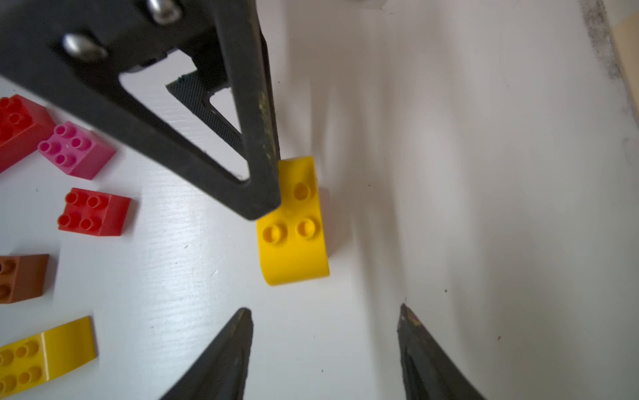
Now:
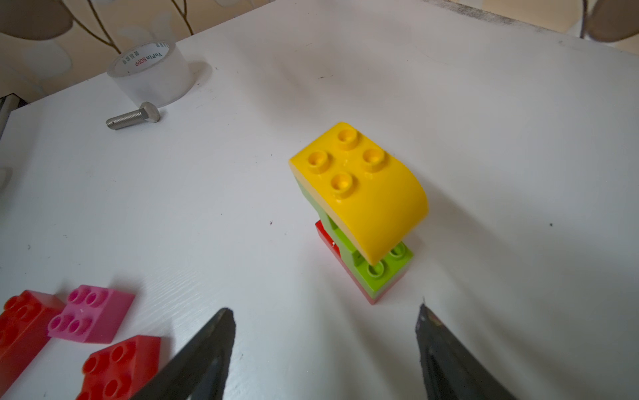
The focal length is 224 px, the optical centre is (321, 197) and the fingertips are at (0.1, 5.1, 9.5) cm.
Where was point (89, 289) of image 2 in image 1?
[75, 130]
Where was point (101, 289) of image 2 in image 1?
[84, 136]
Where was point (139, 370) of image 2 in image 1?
[108, 219]
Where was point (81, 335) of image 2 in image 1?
[65, 168]
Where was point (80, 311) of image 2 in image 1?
[66, 146]
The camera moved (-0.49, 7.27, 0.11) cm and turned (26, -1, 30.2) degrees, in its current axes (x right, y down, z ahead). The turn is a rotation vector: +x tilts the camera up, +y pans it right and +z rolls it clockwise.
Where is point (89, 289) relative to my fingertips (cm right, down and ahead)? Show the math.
Match in image 1: (75, 130)
Lens distortion: small, but non-square pixels can throw off triangulation
Depth by eye ≈ 16.6 cm
Right of the camera ≈ -17.3 cm
Down from the camera ≈ 6.4 cm
From the fingertips = (right, down, depth) − fingertips = (-17.3, 6.4, 16.6) − (0.1, 5.1, 9.5) = (-17.4, 1.3, 7.1) cm
Between the fingers? no
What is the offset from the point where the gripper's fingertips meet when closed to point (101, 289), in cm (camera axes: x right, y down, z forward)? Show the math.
Match in image 1: (84, 136)
Lens distortion: small, but non-square pixels can throw off triangulation
Depth by eye ≈ 16.3 cm
Right of the camera ≈ -16.2 cm
Down from the camera ≈ 6.3 cm
From the fingertips = (right, down, depth) − fingertips = (-16.2, 6.3, 16.3) − (0.1, 5.1, 9.5) = (-16.3, 1.2, 6.8) cm
Between the fingers? no
